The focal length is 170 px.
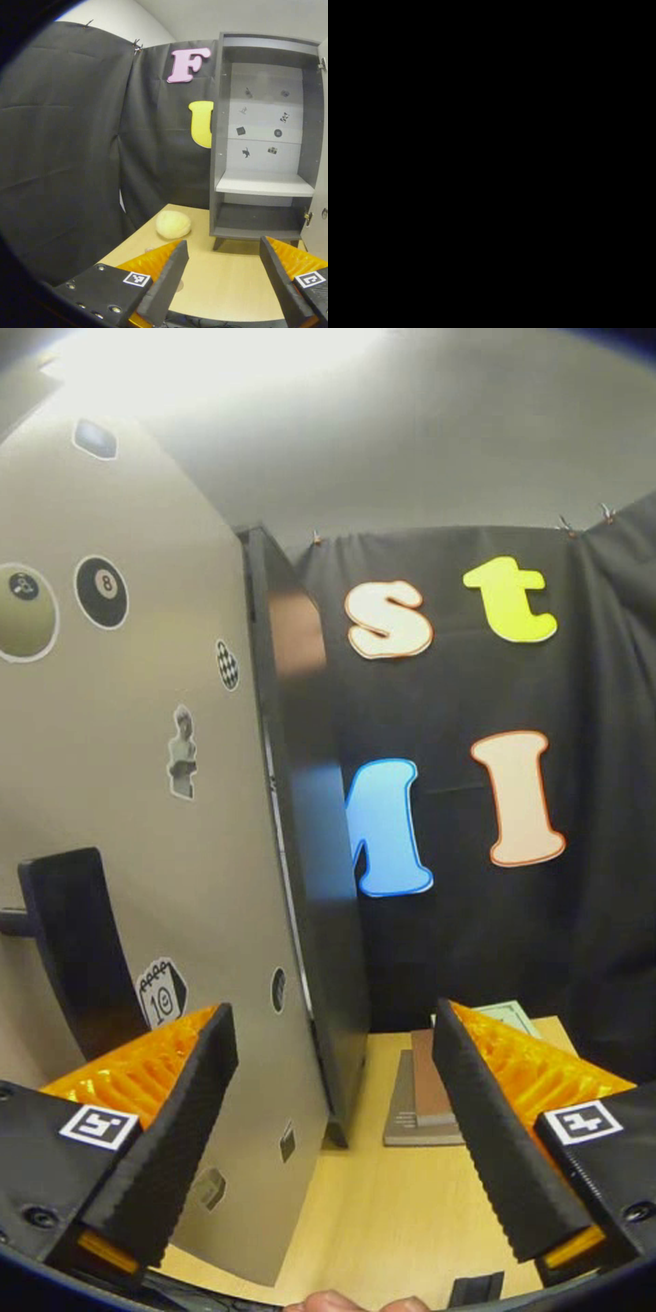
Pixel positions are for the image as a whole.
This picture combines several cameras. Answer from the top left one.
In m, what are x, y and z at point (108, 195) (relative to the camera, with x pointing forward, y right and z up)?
(1.118, -0.410, -0.248)

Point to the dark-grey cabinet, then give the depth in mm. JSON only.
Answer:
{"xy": [263, 137], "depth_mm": 684}

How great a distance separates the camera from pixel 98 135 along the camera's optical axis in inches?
40.93

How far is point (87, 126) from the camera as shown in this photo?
3.142 feet

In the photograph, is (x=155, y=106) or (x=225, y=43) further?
(x=155, y=106)

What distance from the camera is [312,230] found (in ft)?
1.12

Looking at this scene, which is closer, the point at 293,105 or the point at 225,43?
the point at 225,43

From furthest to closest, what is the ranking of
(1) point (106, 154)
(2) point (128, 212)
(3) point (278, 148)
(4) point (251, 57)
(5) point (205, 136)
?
1. (2) point (128, 212)
2. (1) point (106, 154)
3. (5) point (205, 136)
4. (3) point (278, 148)
5. (4) point (251, 57)

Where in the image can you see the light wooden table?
(215,286)

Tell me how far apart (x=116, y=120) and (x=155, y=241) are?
36.51 inches

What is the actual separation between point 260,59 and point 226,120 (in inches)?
15.65

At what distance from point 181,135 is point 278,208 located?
74.7 cm

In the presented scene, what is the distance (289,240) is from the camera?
0.41 metres

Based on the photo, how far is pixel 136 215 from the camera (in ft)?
4.26

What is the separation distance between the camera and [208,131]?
94.5 cm

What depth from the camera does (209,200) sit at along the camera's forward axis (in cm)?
104.1

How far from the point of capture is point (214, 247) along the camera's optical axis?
0.62 meters

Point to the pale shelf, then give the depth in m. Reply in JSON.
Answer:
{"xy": [263, 184], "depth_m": 0.513}

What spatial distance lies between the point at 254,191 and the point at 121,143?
39.32 inches

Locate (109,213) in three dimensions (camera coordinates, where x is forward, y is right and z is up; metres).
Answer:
(1.111, -0.424, -0.391)
